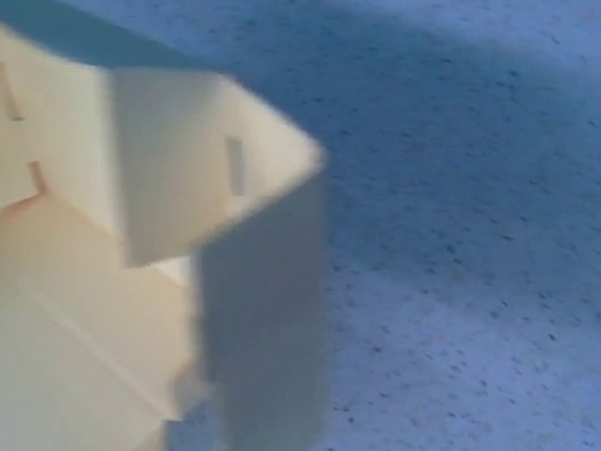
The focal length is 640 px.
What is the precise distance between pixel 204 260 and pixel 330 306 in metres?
0.21

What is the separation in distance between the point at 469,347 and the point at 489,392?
0.02m

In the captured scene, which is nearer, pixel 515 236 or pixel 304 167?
pixel 304 167

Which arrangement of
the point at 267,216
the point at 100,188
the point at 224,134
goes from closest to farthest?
the point at 267,216 < the point at 224,134 < the point at 100,188

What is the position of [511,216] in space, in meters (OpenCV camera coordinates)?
(0.105, -0.004, 0.311)

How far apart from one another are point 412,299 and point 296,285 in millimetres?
180

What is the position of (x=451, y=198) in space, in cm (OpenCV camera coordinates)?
(7.8, -1.4, 32.5)

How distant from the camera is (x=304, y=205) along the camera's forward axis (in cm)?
13.3

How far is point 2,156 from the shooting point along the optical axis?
28.2 cm

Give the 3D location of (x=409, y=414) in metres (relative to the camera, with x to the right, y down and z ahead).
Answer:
(0.050, 0.087, 0.290)

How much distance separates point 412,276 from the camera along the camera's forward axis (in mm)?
315

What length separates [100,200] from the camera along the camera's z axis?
0.27m

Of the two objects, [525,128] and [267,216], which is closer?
[267,216]

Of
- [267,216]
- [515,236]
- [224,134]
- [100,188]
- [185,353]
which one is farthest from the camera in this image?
[515,236]

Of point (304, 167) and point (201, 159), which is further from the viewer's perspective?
point (201, 159)

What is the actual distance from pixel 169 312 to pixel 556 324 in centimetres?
17.2

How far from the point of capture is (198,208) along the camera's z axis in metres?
0.17

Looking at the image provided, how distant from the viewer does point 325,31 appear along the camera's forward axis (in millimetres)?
394

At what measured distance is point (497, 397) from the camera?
280mm

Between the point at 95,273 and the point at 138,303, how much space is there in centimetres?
2.6

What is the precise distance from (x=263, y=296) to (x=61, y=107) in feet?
0.54

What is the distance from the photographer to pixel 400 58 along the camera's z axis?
1.213 feet

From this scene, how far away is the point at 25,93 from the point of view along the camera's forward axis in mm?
270
